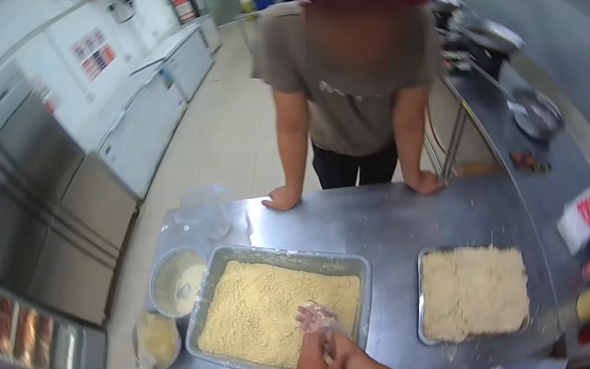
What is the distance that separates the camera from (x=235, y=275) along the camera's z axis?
0.744 m

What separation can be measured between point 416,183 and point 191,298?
0.881 m

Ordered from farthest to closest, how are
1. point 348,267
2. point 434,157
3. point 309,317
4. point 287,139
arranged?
point 434,157 → point 287,139 → point 348,267 → point 309,317

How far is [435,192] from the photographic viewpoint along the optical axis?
0.863m

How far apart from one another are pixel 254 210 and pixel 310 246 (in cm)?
26.8

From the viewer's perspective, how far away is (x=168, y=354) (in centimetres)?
59.6

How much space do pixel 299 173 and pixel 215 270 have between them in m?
0.405

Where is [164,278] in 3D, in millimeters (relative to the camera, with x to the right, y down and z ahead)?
(-449, 314, 778)

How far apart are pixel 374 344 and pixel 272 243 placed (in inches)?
18.59

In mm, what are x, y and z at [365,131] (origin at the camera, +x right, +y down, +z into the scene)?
(220, -168, 794)

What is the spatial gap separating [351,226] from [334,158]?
40.6cm

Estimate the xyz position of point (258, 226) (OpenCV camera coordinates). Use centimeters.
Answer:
(-13.3, 15.3, 94.3)

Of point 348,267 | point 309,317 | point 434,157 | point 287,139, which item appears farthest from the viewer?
point 434,157

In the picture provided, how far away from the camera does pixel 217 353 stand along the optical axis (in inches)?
23.04

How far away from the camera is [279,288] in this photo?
2.369 ft

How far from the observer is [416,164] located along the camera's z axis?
78.0 cm

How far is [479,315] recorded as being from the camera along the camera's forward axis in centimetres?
51.1

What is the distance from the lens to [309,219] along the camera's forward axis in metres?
0.923

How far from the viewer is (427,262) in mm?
674

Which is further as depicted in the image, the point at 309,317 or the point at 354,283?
the point at 354,283

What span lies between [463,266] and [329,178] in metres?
0.776
